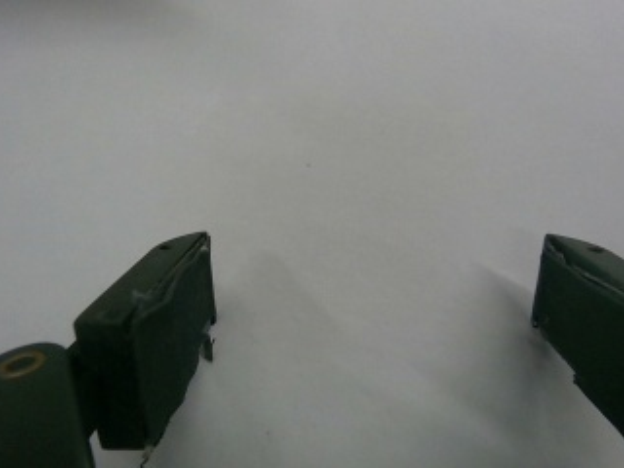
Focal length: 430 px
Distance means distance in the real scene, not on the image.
The distance from pixel (414, 192) to pixel (482, 116) is 40 mm.
Of pixel (482, 116) and pixel (275, 387), the more remote from the camera is pixel (482, 116).
Comparing pixel (266, 260) and pixel (385, 43), the more distant object is pixel (385, 43).
Measured in 3D, the distance from pixel (385, 43) to pixel (4, 303) is 142 mm.
The image puts pixel (578, 328) at a depth of 73 mm.
The estimated distance from pixel (578, 328) to pixel (266, 260) is 72 mm.
Pixel (414, 192) sits 121 mm from the camera.
The depth of pixel (4, 303) is 109 mm.
